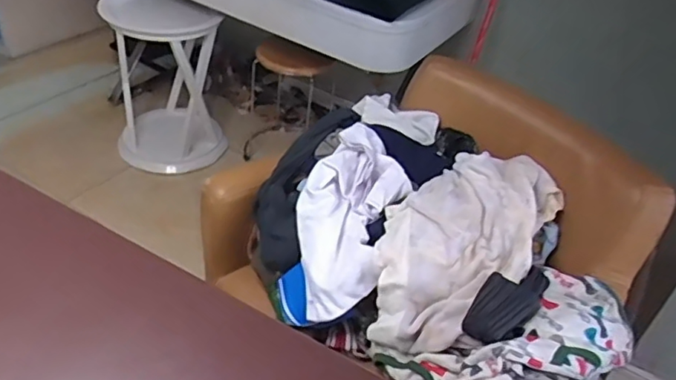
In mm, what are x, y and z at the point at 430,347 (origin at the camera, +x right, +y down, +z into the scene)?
(144, 245, 911)

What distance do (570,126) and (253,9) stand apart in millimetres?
1035

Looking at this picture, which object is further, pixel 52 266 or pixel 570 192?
pixel 570 192

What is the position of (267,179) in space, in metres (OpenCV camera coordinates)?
(-0.134, -0.020, 1.109)

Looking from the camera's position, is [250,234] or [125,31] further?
[125,31]

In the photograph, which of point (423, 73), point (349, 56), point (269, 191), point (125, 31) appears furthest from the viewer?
point (125, 31)

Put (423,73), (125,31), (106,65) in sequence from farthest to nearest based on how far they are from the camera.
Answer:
(106,65) > (125,31) > (423,73)

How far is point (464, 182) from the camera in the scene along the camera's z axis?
0.992 m

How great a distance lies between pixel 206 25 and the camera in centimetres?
186.8

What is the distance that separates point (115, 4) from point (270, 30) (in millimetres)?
498

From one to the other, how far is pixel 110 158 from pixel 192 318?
58.48 inches

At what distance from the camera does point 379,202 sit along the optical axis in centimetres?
101.8

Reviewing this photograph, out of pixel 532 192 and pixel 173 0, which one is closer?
pixel 532 192

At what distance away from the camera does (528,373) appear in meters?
0.807

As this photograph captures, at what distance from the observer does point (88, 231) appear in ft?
2.584

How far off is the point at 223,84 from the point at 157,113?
1.377 feet

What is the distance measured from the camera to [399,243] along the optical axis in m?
0.956

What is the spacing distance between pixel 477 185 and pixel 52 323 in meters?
0.668

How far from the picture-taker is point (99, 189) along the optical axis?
1.940 m

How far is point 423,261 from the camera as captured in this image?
939mm

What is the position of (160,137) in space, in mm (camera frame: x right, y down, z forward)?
(-627, -185, 2074)

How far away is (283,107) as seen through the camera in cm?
232.8

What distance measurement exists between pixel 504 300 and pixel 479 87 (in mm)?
450
